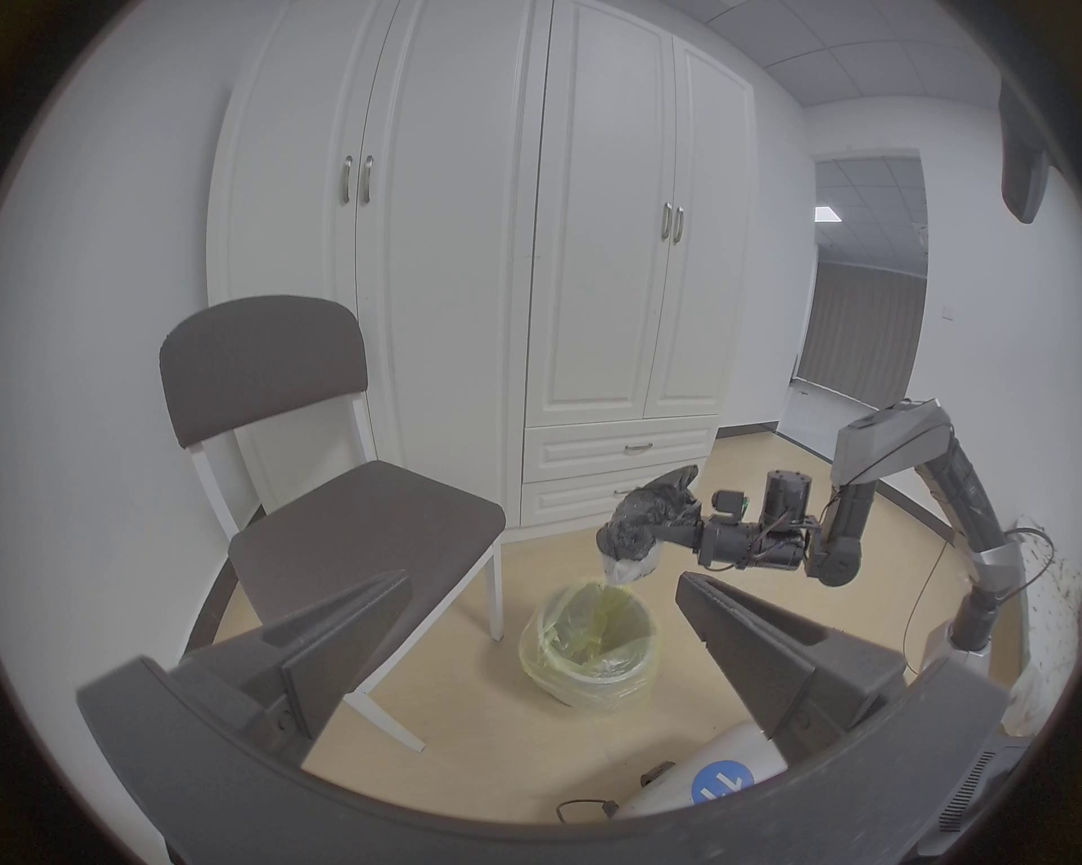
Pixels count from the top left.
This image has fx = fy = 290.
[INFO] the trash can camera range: 51.9 centimetres
